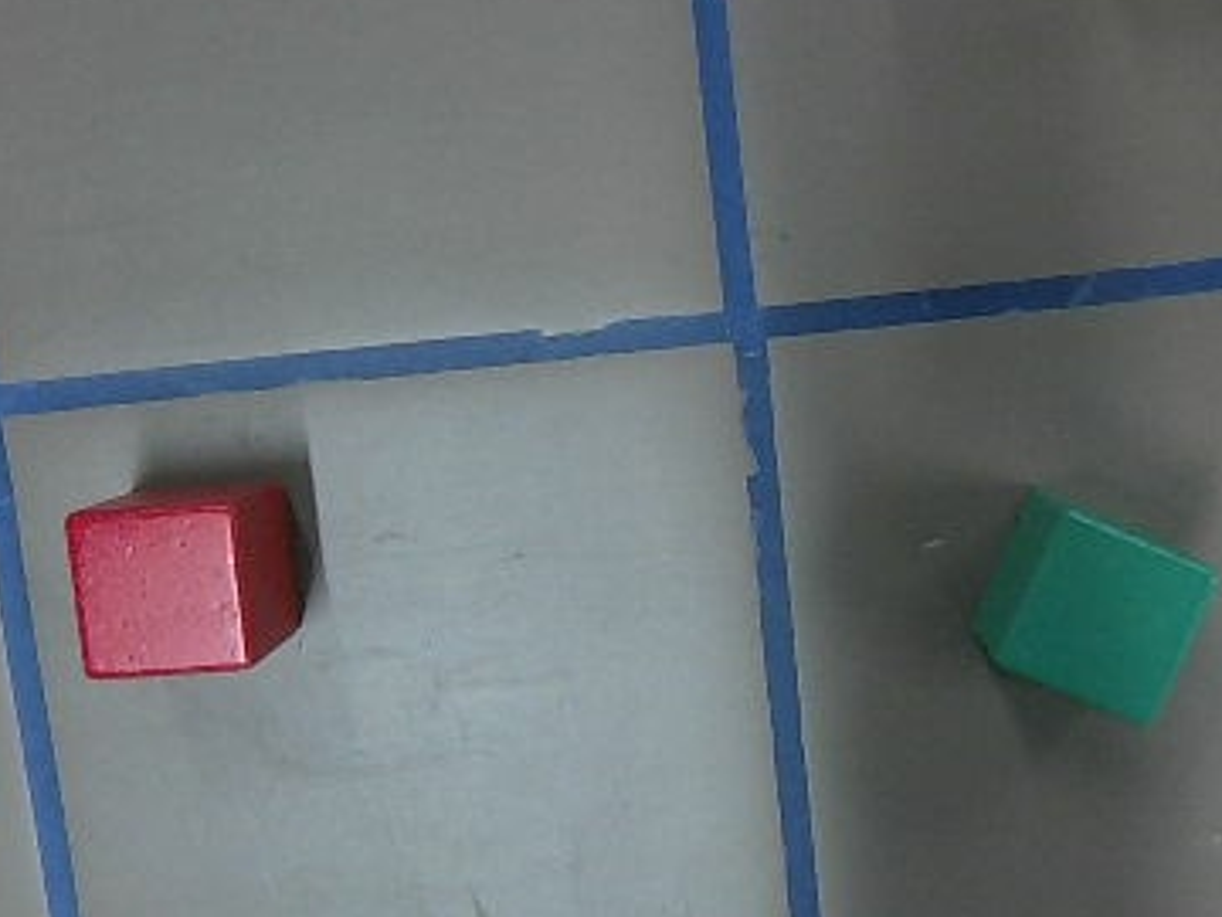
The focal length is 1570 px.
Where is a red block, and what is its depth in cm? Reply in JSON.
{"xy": [188, 585], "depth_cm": 44.7}
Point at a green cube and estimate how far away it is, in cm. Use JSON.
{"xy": [1091, 613], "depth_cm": 44.4}
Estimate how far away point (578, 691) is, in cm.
50.1
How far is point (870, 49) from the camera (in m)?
0.470
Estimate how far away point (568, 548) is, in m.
0.494
